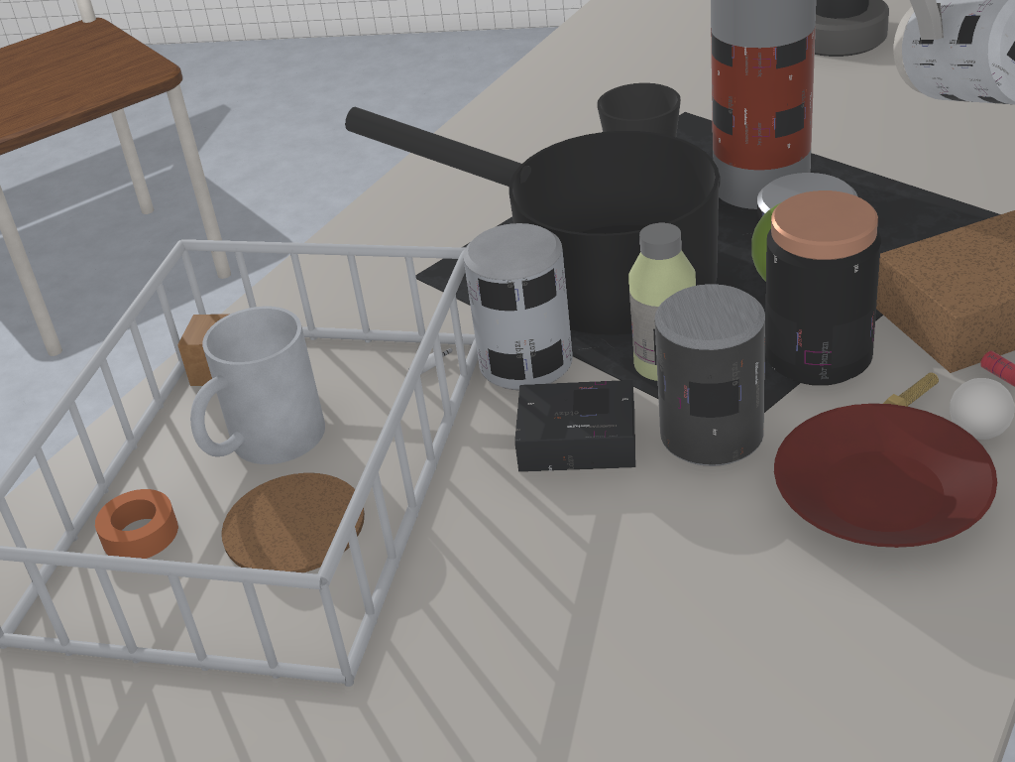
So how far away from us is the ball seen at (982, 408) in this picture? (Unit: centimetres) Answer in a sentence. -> Along the camera's viewing axis, the ball seen at (982, 408) is 93.0 cm out.
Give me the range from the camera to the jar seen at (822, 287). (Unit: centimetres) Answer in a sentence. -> The photo places the jar seen at (822, 287) at a depth of 96.1 cm.
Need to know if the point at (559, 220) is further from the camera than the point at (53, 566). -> yes
